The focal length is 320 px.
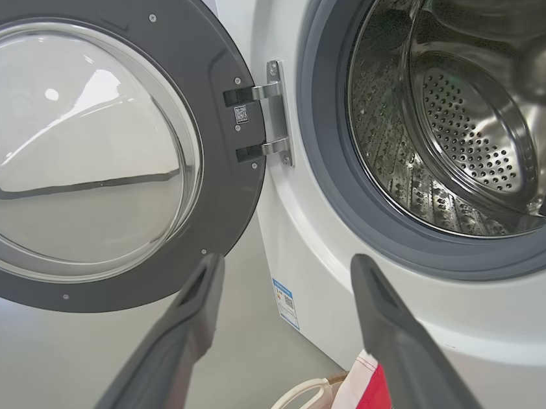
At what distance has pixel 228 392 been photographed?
0.544m

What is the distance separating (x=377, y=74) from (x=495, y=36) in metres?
0.170

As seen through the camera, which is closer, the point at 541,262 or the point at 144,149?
the point at 541,262

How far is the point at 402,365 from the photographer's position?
64 mm

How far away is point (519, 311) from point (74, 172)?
1.510 ft

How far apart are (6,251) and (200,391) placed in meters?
0.381

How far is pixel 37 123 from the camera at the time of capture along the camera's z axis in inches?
12.72

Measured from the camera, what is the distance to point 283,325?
2.169 ft

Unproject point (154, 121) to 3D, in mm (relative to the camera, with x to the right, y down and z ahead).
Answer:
(-130, -92, 353)

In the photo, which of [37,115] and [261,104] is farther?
[261,104]

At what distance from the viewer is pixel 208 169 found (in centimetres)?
40.8

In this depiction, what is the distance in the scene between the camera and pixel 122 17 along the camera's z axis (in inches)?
12.76

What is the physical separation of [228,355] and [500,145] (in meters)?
0.601

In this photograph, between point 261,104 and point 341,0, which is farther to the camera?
point 261,104

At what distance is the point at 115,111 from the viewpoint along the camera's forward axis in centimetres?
33.8

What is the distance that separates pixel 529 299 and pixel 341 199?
0.679 feet

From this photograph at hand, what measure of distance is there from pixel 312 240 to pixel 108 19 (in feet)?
1.165

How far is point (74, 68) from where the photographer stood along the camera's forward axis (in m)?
0.312

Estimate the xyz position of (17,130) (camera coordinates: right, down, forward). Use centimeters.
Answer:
(-26.1, -7.6, 32.1)

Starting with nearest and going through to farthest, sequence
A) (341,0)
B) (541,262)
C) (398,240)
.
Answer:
(541,262), (341,0), (398,240)

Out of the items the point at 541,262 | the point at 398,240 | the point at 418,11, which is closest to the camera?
the point at 541,262

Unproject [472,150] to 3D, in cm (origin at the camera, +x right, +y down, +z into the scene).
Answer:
(33.5, -9.2, 52.8)

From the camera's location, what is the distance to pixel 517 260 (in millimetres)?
246
